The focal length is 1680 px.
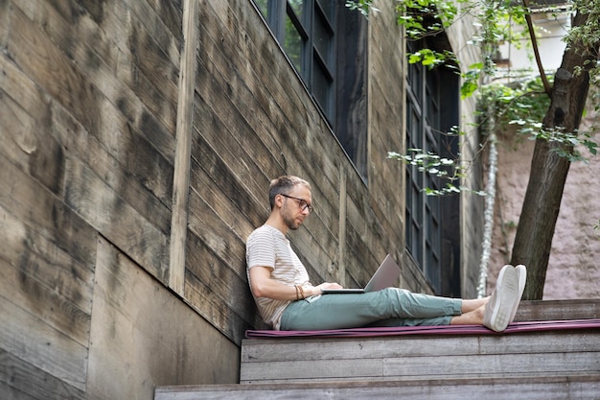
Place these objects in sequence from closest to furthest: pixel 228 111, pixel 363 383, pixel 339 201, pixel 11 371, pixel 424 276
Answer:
pixel 11 371 → pixel 363 383 → pixel 228 111 → pixel 339 201 → pixel 424 276

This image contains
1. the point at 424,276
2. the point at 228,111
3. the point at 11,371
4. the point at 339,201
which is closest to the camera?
the point at 11,371

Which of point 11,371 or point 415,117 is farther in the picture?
point 415,117

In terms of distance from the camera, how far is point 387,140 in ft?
55.0

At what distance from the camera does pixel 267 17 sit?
40.3 ft

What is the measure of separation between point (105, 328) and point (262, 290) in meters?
2.25

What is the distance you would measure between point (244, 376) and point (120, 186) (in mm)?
2247

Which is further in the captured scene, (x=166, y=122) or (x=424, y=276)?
(x=424, y=276)

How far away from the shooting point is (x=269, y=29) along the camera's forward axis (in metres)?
11.6

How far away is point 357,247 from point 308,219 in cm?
227

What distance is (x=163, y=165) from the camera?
8.46 m

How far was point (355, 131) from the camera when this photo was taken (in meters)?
15.1

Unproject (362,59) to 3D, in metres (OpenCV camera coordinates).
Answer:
(0.57, -1.27, 15.33)

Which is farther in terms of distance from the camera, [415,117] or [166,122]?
[415,117]

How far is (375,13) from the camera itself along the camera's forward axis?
16123 millimetres

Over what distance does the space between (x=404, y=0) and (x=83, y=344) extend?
8.33m

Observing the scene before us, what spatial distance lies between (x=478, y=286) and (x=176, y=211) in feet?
51.8

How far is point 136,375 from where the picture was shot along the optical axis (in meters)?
7.80

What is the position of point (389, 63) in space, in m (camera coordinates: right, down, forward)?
(0.92, -1.39, 17.20)

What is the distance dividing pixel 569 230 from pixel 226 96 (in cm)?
1578

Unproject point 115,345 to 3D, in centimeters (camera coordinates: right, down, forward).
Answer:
(-82, 65, 751)

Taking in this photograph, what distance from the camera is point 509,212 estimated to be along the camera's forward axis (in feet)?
84.8

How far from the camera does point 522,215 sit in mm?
13851
